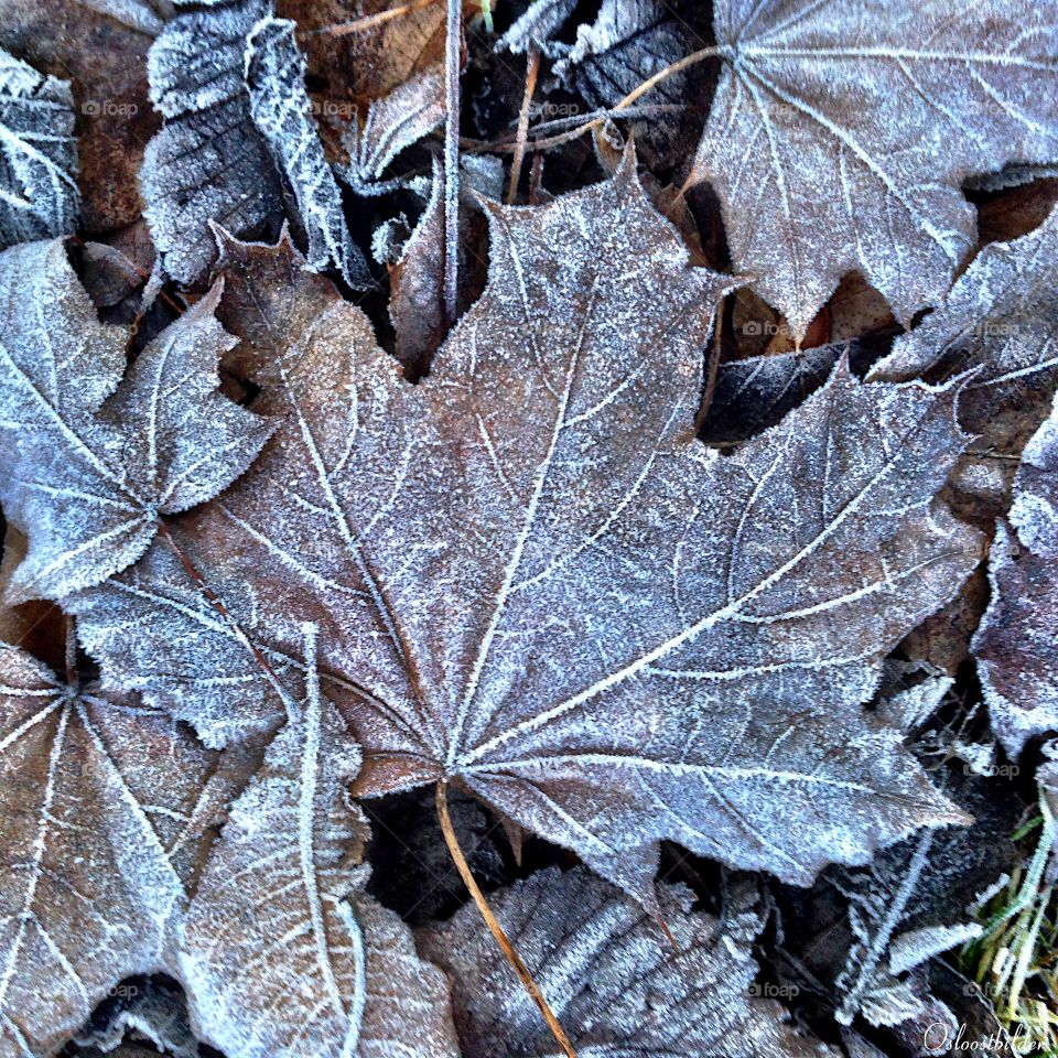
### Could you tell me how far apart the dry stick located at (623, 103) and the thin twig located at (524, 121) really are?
Approximately 1.7 centimeters

